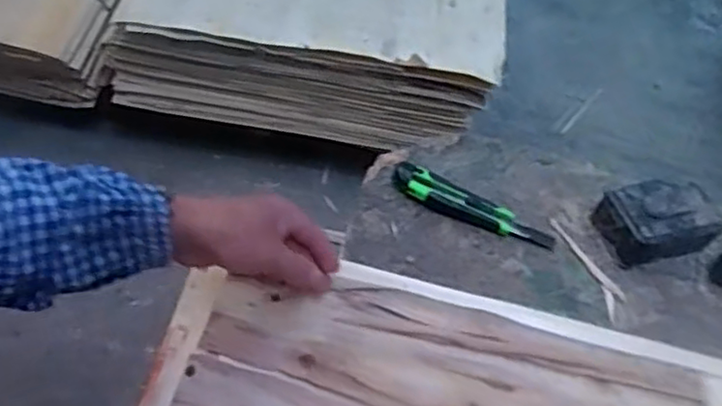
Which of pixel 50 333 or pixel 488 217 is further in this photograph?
pixel 50 333

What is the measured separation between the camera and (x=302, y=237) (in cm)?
55.1

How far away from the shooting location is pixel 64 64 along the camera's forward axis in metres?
1.37

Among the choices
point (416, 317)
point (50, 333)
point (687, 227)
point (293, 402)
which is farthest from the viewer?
point (50, 333)

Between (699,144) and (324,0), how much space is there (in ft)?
3.67

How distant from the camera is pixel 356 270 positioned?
2.082 ft

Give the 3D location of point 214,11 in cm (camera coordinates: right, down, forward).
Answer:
(-31.3, -40.9, 135.9)

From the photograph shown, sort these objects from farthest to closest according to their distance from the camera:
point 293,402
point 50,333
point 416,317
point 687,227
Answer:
point 50,333
point 687,227
point 416,317
point 293,402

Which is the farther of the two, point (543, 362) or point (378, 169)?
point (378, 169)

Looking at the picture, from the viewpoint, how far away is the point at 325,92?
4.711 ft

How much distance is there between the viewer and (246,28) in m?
1.33

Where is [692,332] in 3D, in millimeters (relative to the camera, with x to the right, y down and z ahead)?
(346, 135, 730)

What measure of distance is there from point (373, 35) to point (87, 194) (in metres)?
1.01

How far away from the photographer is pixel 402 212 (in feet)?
2.50

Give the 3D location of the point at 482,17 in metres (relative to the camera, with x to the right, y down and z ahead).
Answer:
(0.269, -0.416, 1.481)

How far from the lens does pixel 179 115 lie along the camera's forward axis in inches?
59.01

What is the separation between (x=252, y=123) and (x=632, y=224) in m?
0.99

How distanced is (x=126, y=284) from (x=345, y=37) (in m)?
0.71

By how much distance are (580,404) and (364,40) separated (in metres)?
0.93

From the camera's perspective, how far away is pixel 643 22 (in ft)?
7.04

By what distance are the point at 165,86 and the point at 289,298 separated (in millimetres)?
983

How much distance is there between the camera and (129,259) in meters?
0.47

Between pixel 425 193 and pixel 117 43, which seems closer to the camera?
pixel 425 193
